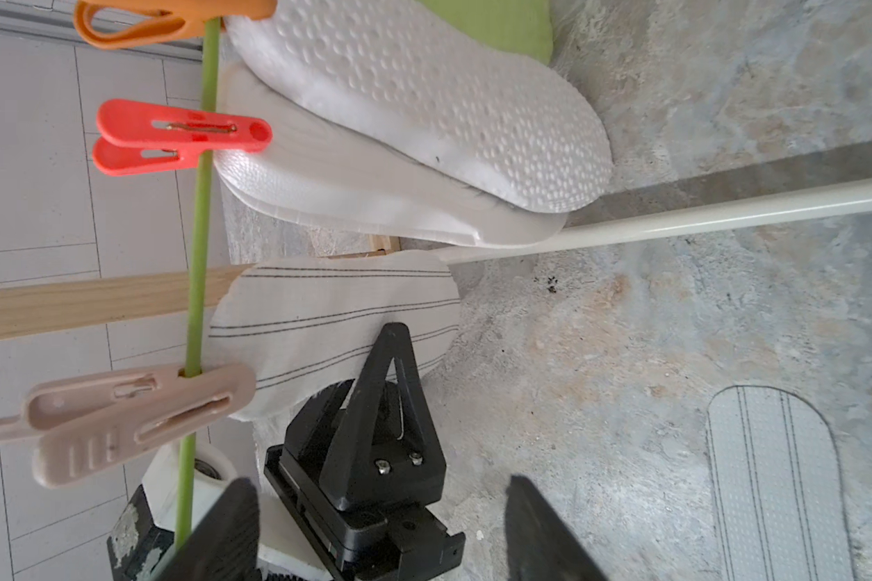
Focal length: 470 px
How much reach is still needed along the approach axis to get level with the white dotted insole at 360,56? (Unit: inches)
Roughly 4 inches.
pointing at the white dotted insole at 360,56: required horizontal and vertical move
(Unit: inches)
0 inches left, 3 inches up.
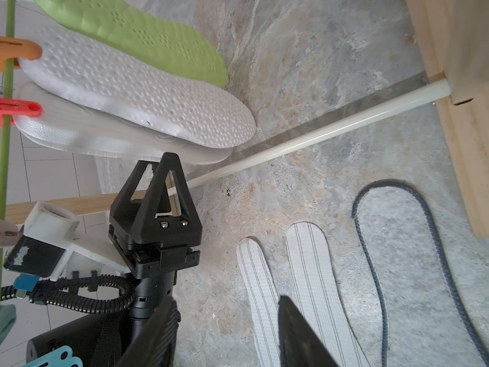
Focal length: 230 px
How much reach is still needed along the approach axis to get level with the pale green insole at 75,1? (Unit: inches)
Roughly 6 inches.
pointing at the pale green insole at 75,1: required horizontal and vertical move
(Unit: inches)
5 inches left, 5 inches up.
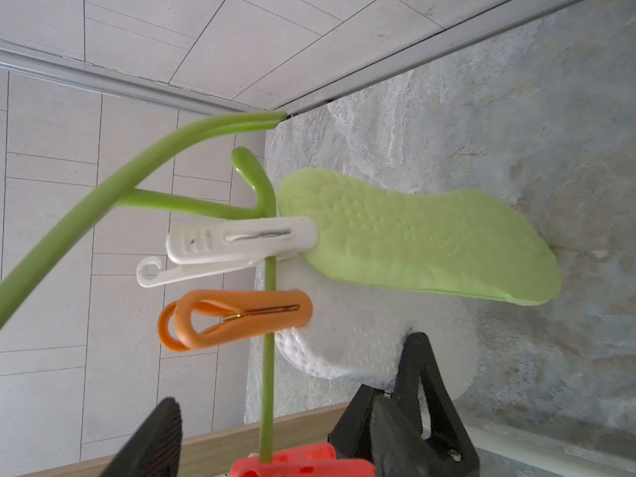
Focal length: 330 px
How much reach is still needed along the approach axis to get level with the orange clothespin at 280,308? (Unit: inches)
Roughly 2 inches.
